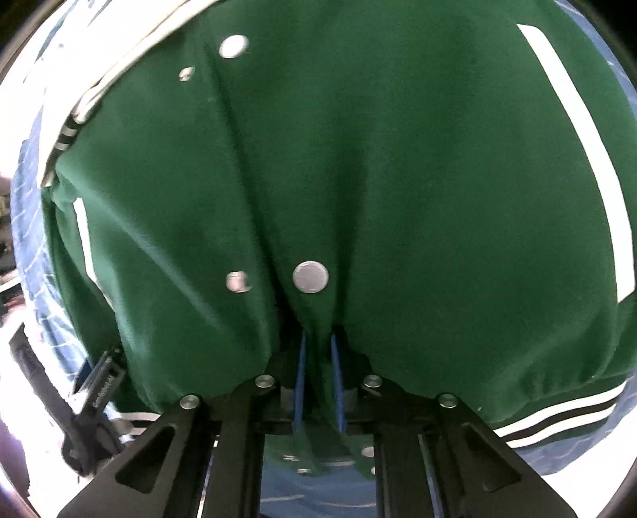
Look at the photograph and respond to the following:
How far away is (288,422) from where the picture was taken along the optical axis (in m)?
0.065

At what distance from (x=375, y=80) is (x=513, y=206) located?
0.271 ft

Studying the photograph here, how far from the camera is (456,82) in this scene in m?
0.070

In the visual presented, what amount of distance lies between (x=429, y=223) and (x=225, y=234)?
8.5cm

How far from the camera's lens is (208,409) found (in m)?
0.067

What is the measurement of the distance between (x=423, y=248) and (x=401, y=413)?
6.3 centimetres

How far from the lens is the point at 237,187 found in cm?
9.3

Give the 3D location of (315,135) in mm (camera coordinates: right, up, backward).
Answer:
(-2, 51, -85)

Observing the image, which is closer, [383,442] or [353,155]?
[383,442]

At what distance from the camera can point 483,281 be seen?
95 millimetres

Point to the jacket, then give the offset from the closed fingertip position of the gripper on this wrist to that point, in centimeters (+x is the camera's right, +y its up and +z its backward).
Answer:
(398, 167), offset (2.9, 7.5, 4.3)

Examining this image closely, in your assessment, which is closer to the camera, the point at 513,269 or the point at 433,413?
the point at 433,413

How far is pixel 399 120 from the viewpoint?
3.15 inches

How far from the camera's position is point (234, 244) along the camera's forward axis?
10.0 centimetres

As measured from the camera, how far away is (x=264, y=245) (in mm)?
99

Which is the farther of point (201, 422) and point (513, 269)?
point (513, 269)

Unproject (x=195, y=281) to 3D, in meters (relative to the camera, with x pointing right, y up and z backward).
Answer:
(-0.059, -0.006, -0.106)

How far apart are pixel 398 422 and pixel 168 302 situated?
12.2 centimetres
